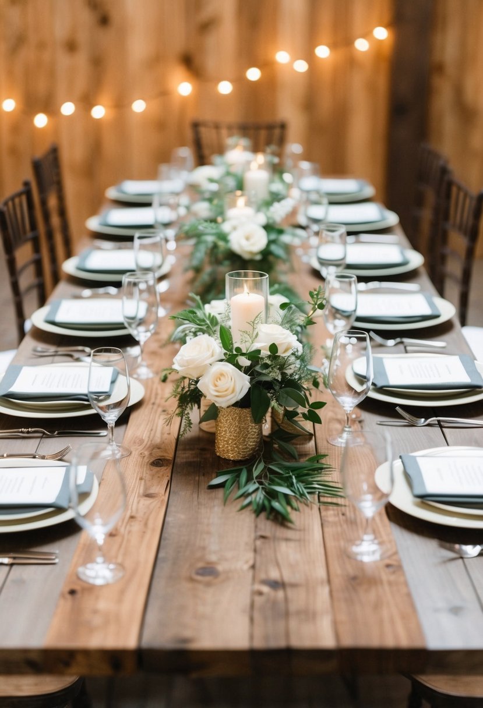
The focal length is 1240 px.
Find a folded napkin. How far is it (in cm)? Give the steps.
Location: (427, 372)
Opposite edges: (356, 372), (480, 375)
Span in pixels = sqrt((480 - 356)**2 + (375 - 372)**2) = 124 px
Real span ~ 24.1 cm
Distance from the camera = focal length * real span / span in pixels = 1240 * 24.1 / 124 = 241.0 cm
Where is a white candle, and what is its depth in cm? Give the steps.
Location: (246, 313)
Opposite edges: (233, 343), (254, 292)
Span in pixels = sqrt((254 - 233)**2 + (343 - 292)**2) = 55 px
Real span ~ 9.5 cm
Distance from the camera = focal length * real span / span in pixels = 1240 * 9.5 / 55 = 214.2 cm
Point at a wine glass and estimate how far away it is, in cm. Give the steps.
Location: (101, 506)
Opposite edges: (95, 442), (102, 584)
Span in pixels = sqrt((102 - 95)**2 + (584 - 442)**2) = 142 px
Real span ~ 21.3 cm
Distance from the camera = focal length * real span / span in pixels = 1240 * 21.3 / 142 = 186.0 cm
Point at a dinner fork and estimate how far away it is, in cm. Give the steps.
Location: (406, 341)
Opposite edges: (370, 337), (446, 344)
Span in pixels = sqrt((446 - 370)**2 + (344 - 337)**2) = 76 px
Real span ~ 15.9 cm
Distance from the camera = focal length * real span / span in pixels = 1240 * 15.9 / 76 = 259.4 cm
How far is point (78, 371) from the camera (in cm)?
244.9
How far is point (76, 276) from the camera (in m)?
3.084
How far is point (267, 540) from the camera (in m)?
1.934
